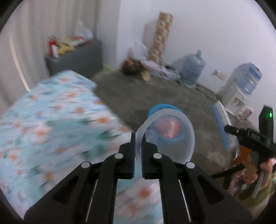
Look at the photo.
the grey cabinet at pixel (75,58) depth estimate:
28 inches
the spot at pixel (167,46) / the floral cloth at pixel (51,130) distance:
59 inches
the spot at pixel (181,43) vs the floral cloth at pixel (51,130) closest:
the floral cloth at pixel (51,130)
